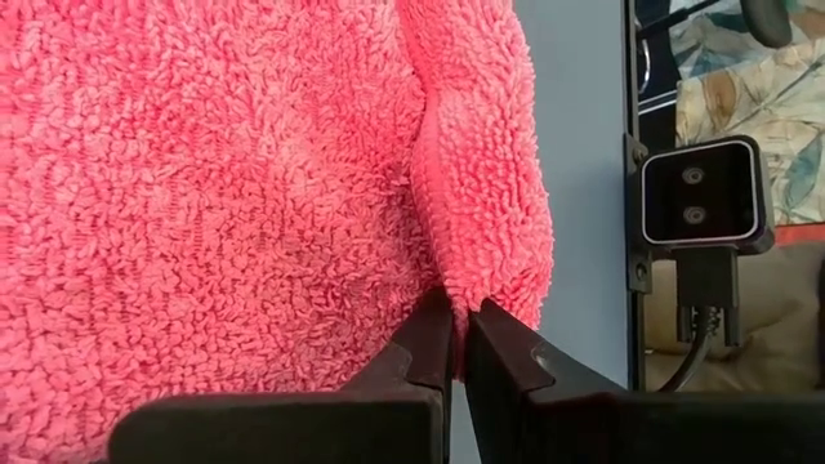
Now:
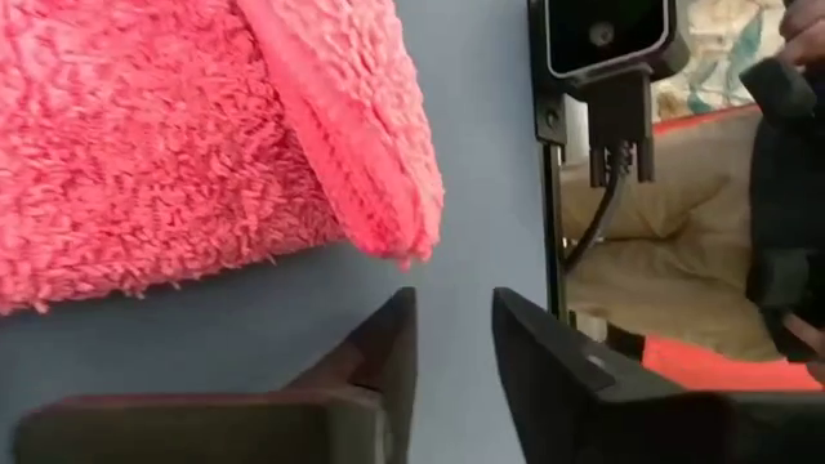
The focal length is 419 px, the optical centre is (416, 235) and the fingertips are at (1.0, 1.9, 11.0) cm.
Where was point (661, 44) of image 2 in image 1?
[750, 235]
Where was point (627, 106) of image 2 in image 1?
[715, 276]
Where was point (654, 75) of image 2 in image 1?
[740, 251]
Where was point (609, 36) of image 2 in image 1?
[700, 217]
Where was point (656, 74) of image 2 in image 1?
[743, 251]
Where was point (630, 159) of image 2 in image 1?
[717, 322]
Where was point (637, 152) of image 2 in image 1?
[724, 318]
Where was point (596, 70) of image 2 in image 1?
[686, 243]
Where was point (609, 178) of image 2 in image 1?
[695, 336]
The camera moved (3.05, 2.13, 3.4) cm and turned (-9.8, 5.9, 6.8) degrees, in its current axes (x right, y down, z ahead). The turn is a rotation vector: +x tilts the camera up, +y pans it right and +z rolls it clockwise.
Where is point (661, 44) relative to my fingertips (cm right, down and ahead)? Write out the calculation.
In image 1: (750, 235)
Lens distortion: small
Corrected for the turn = (750, 235) rotated by (9.8, -5.9, -6.8) degrees = (685, 130)
Shift in y = 130 − 44 = 86 px
Pixels from centre = 130 − 235 = -105 px
Depth = (focal length × move down − pixels from centre × move ahead) / shift = (419 × 2.13 − (-105) × 3.4) / 86 = (892.47 − (-357)) / 86 = 1249.47 / 86 = 14.5 cm
Right of the camera ≈ 8.6 cm
Down from the camera ≈ -6.7 cm
Offset = (right, down, depth) − fingertips = (8.6, -6.7, 14.5) − (1.0, 1.9, 11.0) = (7.6, -8.6, 3.5) cm
Would the fingertips close on that exact spot? no
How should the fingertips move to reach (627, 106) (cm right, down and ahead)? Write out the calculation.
In image 1: (715, 276)
Lens distortion: small
Corrected for the turn = (715, 276) rotated by (9.8, -5.9, -6.8) degrees = (654, 173)
Shift in y = 173 − 106 = 67 px
Pixels from centre = 173 − 235 = -62 px
Depth = (focal length × move down − pixels from centre × move ahead) / shift = (419 × 2.13 − (-62) × 3.4) / 67 = (892.47 − (-210.8)) / 67 = 1103.27 / 67 = 16.5 cm
Right of the camera = (x − centre x) × depth / focal length = (627 − 416) × 16.5 / 419 = 8.3 cm
Down from the camera = (y − centre y) × depth / focal length = (106 − 235) × 16.5 / 419 = -5.1 cm
Offset = (right, down, depth) − fingertips = (8.3, -5.1, 16.5) − (1.0, 1.9, 11.0) = (7.3, -7.0, 5.5) cm
Would the fingertips close on that exact spot? no
